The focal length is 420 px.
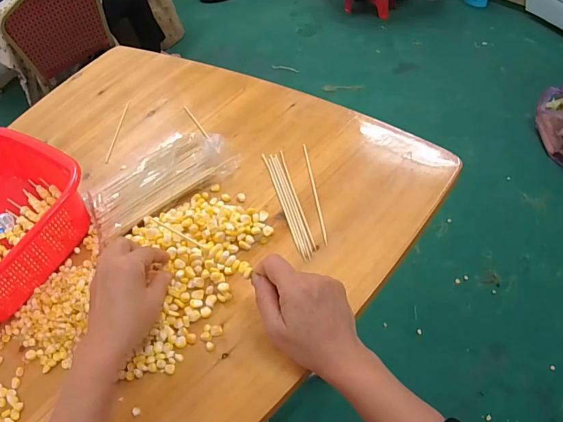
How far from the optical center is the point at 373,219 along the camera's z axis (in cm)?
43.6

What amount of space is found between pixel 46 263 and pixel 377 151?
0.414 meters

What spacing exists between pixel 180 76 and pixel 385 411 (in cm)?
61.2

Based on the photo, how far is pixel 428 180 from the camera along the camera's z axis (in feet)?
1.521

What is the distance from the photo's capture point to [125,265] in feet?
1.103

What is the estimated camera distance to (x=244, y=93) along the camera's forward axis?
0.623 m

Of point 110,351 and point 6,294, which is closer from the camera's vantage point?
point 110,351

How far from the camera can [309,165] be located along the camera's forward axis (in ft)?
1.634

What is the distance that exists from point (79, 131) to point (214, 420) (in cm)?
54.2

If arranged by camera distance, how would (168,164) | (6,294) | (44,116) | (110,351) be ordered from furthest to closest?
(44,116), (168,164), (6,294), (110,351)

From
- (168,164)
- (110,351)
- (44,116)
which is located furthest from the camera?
(44,116)

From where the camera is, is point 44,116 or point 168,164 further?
point 44,116

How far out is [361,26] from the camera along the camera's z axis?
2.282 m

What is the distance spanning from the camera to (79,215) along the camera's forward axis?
45.8 cm

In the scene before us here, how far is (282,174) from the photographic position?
1.615 feet

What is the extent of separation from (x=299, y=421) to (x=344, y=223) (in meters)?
0.748

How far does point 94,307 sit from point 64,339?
93mm

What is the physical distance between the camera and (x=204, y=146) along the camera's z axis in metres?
0.514

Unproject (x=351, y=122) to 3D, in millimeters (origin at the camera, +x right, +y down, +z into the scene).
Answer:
(96, -119, 548)

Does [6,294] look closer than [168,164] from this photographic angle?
Yes

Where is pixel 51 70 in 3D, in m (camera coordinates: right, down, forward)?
(-0.978, -0.664, 1.587)

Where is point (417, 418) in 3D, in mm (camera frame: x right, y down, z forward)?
(106, 145, 268)

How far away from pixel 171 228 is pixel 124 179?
4.57 inches
